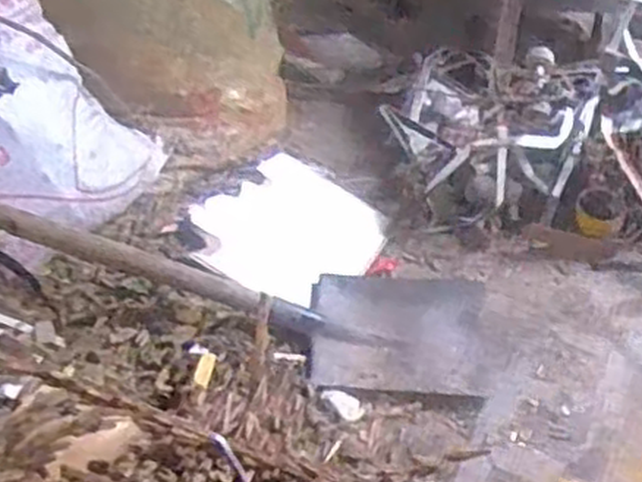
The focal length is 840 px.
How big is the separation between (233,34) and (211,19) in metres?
0.05

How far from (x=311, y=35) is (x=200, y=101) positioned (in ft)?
2.08

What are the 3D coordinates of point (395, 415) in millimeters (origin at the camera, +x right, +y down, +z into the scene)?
(103, 243, 1162)

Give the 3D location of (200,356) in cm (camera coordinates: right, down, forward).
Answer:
(-16.2, 15.9, 117.7)

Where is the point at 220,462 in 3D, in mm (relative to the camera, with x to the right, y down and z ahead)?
(-99, 222, 854)

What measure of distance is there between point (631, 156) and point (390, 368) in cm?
57.3

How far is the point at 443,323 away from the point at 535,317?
0.505ft

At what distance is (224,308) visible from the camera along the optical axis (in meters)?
1.25

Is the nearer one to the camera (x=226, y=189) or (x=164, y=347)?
(x=164, y=347)

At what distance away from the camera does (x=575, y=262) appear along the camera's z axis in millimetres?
1432

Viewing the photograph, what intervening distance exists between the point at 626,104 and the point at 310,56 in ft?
2.57

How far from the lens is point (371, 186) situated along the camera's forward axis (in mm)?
1648

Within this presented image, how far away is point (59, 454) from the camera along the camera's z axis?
2.650 feet

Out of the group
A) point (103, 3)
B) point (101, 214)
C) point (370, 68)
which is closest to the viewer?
point (101, 214)

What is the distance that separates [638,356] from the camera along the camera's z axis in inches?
50.14

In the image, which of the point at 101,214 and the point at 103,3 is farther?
the point at 103,3

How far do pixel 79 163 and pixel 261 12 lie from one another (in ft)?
1.64

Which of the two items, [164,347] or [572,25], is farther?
[572,25]

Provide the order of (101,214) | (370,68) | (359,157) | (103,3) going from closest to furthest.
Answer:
(101,214)
(103,3)
(359,157)
(370,68)

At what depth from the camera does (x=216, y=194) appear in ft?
4.88

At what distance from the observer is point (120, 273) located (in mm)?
1288

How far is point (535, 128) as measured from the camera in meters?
1.46

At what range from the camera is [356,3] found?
7.826 ft
